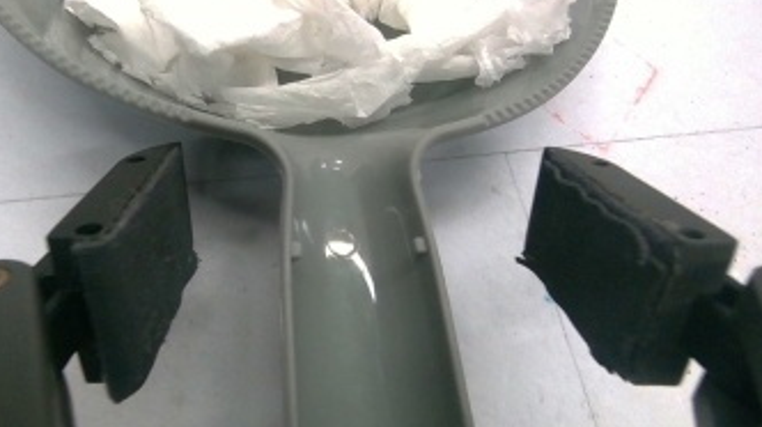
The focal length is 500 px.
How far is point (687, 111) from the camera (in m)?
0.157
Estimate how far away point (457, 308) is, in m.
0.122
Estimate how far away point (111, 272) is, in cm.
6.6
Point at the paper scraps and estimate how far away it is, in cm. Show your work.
Position in the image: (304, 19)
Edges: (90, 39), (568, 39)
Size in the image = 568 - 90 = 478 px
True size: about 10.5 cm
Distance = focal length * true size / size in the image = 500 * 10.5 / 478 = 11.0 cm
